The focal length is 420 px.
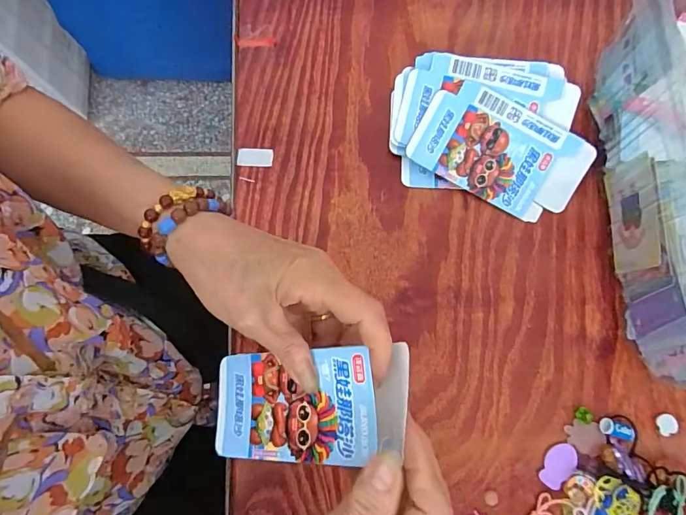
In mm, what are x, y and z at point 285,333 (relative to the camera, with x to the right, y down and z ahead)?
(-34, 45, 247)

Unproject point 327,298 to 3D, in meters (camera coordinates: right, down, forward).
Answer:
(-0.008, 0.022, 0.230)

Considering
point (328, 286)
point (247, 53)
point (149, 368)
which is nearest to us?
point (328, 286)

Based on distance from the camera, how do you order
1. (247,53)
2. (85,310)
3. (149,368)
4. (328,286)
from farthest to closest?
(247,53) > (149,368) > (85,310) > (328,286)

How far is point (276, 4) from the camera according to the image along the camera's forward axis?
1.397ft

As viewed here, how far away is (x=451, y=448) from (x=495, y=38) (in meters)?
0.385

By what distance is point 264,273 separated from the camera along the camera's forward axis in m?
0.235

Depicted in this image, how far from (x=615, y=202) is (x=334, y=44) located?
29.5 cm

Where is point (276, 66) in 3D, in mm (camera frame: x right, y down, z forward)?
(-65, -185, 410)

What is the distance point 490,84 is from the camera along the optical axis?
369 mm

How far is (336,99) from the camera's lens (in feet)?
1.320

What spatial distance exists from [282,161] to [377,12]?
0.184m

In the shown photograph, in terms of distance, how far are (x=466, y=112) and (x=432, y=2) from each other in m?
0.145

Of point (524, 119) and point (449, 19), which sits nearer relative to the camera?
point (524, 119)

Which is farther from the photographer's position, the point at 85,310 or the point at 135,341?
the point at 135,341

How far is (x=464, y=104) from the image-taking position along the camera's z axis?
14.43 inches

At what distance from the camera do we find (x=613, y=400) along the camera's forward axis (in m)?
0.347

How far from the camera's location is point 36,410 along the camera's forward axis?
0.245 m

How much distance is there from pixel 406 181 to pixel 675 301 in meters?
0.220

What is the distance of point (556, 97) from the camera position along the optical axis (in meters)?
0.369

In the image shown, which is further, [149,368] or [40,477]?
[149,368]

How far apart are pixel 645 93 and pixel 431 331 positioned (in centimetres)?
24.5

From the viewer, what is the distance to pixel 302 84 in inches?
16.01
